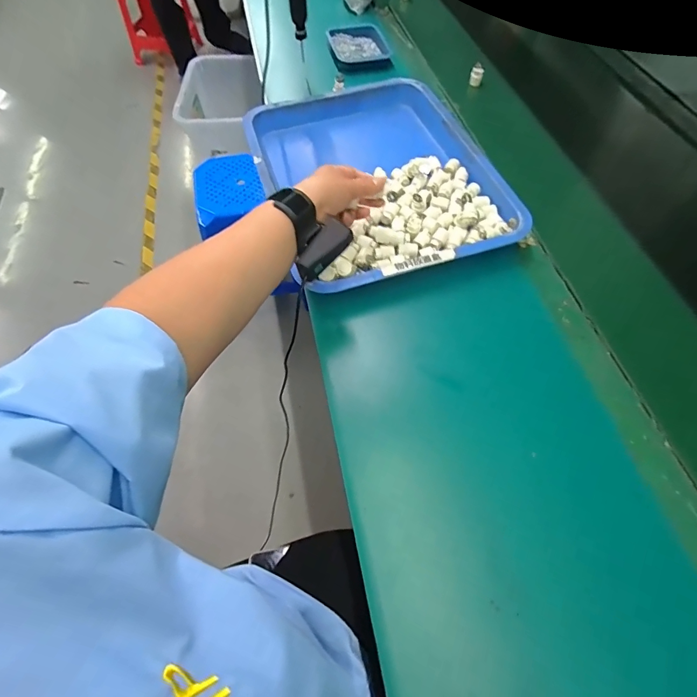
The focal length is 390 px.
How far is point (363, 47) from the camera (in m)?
0.846
